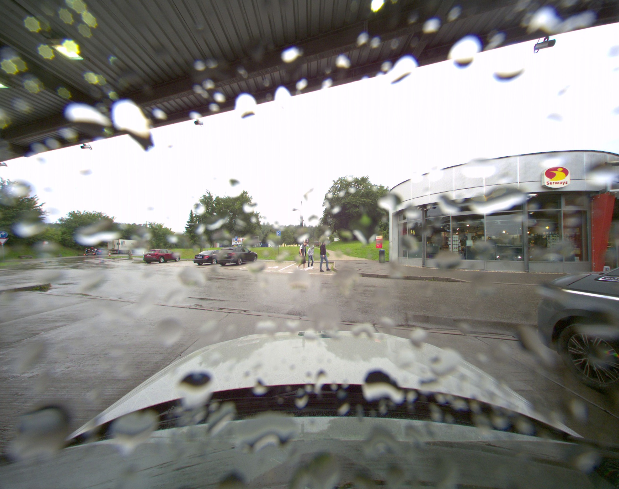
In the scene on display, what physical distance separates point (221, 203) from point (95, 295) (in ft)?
165

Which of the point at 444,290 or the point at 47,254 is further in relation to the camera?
the point at 47,254

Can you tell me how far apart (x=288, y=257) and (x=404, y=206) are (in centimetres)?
1477

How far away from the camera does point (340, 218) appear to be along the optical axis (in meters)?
48.3

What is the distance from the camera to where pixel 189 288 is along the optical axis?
28.4 ft

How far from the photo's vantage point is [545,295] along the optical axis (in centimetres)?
284

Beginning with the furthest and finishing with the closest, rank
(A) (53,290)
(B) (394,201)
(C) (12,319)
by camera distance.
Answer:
(B) (394,201) → (A) (53,290) → (C) (12,319)

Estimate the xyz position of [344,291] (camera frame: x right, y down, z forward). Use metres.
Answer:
(1.01, 1.56, 7.64)

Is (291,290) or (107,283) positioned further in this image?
(107,283)

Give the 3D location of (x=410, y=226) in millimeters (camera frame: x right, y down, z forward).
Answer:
(7621, -1307, 18245)

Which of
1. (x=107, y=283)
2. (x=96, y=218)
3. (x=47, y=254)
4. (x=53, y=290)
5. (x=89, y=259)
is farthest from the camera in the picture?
(x=96, y=218)

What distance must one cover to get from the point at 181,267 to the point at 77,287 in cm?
1098

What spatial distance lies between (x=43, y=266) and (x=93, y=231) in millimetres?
17015

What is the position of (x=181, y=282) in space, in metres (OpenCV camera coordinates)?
(-5.85, 1.71, 10.23)

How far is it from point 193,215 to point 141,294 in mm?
45386

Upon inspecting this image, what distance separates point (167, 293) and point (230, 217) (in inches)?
1858

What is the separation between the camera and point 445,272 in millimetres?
10999

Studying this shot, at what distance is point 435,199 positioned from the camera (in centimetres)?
1297

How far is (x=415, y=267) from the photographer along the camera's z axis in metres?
13.3

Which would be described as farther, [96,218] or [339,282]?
[96,218]

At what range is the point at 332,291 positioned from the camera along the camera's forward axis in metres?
7.62

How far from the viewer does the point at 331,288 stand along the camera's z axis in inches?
315

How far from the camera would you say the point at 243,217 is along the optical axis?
51.5m
